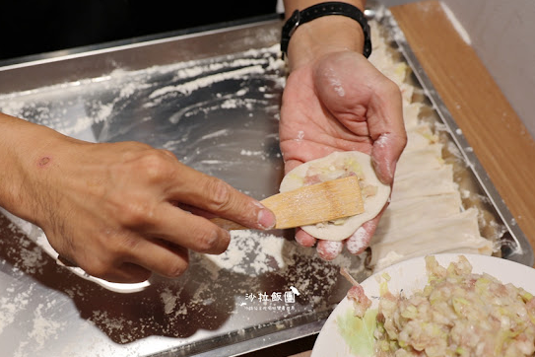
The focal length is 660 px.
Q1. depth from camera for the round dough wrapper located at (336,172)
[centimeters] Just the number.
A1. 53.4

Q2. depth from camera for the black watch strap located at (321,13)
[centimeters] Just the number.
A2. 59.9

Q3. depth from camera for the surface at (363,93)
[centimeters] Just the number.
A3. 52.6

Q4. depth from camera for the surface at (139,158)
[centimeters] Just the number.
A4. 42.7

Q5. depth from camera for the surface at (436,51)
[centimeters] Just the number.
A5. 67.7

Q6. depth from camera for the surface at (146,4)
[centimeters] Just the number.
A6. 69.9

